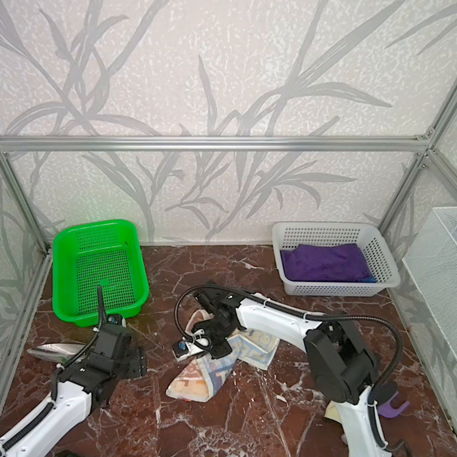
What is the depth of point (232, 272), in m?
1.17
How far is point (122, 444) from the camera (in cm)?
82.2
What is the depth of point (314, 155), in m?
1.03
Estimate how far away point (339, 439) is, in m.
0.82
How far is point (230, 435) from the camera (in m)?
0.83
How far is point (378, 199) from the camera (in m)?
1.15
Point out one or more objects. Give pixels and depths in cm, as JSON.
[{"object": "purple towel", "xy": [342, 261], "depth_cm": 115.2}, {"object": "white plastic basket", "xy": [366, 235], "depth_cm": 117.1}]
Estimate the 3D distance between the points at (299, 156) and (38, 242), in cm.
92.2
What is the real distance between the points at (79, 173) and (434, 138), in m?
1.01
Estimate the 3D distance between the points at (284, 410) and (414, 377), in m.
0.37
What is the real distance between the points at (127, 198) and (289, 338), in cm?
74.2
